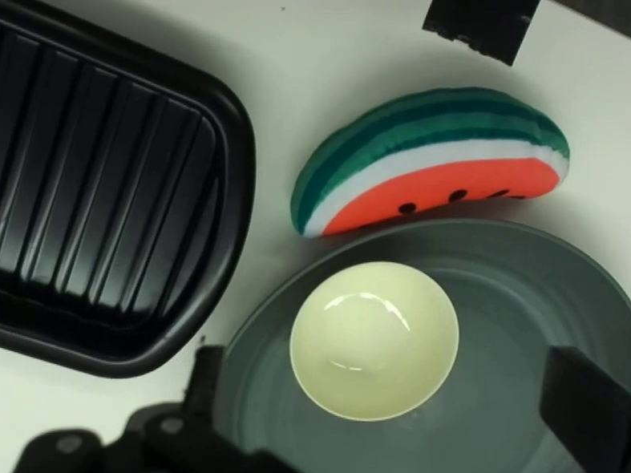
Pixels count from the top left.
<question>Looking at the plush watermelon slice, how wide is it?
a: 5 centimetres b: 3 centimetres c: 2 centimetres</question>
<answer>a: 5 centimetres</answer>
<question>What does the plush watermelon slice measure lengthwise?
a: 12 centimetres b: 6 centimetres</question>
<answer>a: 12 centimetres</answer>
<question>how far away is the plush watermelon slice from the camera in this shot
a: 216 centimetres b: 51 centimetres c: 25 centimetres d: 105 centimetres</question>
<answer>c: 25 centimetres</answer>
